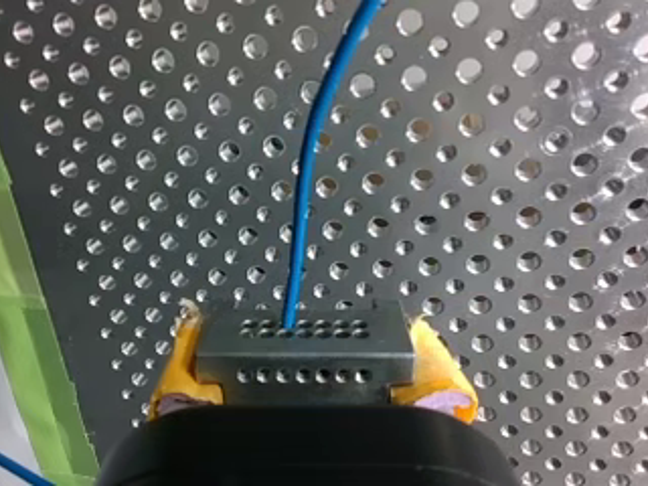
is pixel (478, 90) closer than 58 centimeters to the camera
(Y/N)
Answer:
Y
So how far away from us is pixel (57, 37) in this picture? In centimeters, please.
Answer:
25.5 centimeters or so.
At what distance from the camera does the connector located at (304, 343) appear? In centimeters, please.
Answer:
11.5 centimeters, roughly.
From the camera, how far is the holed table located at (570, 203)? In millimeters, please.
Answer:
That's 247 millimeters.
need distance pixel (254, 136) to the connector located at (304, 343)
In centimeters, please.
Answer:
roughly 15.8 centimeters
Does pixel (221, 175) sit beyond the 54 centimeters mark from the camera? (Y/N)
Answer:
N
